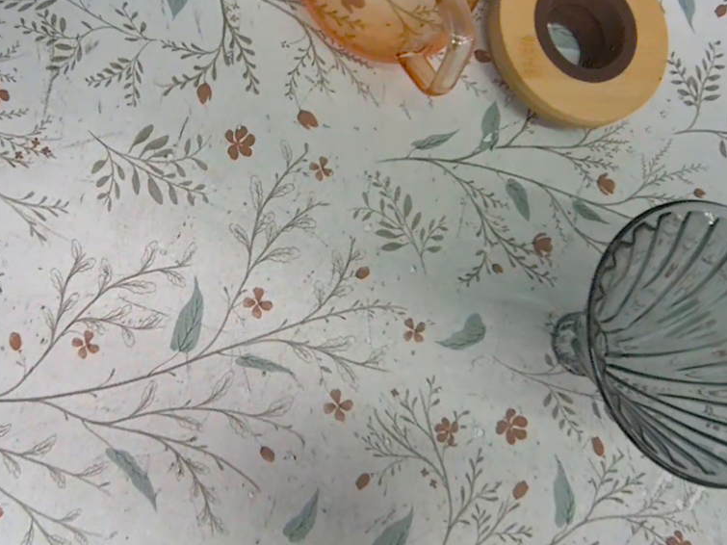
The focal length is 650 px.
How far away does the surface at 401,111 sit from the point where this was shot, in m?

0.37

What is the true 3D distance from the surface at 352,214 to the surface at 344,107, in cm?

6

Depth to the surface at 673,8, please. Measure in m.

0.44

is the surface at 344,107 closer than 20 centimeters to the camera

No.

